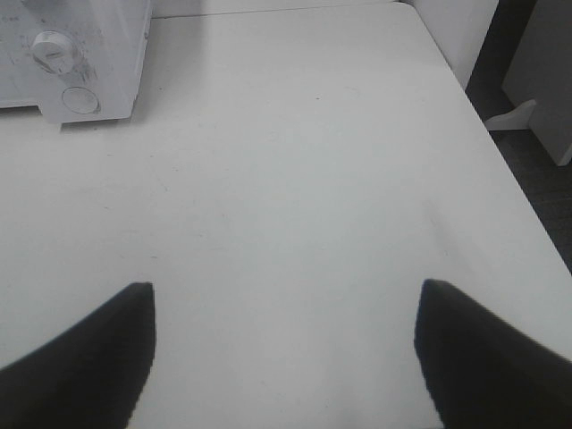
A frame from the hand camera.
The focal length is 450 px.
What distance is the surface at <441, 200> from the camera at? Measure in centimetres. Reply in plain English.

In this image, the depth of the surface at <441, 200> is roughly 44.2 centimetres.

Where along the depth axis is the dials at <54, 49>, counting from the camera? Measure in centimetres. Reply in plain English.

Along the camera's viewing axis, the dials at <54, 49> is 41.5 centimetres out.

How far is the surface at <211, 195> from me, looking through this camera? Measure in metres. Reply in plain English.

From the viewpoint of this photo, the surface at <211, 195> is 0.452 metres away.

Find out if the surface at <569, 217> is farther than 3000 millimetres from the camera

No.

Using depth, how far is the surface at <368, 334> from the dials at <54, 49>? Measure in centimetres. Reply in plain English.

The segment joining the surface at <368, 334> and the dials at <54, 49> has a length of 37.6 centimetres.

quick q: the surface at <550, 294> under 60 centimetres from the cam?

Yes.

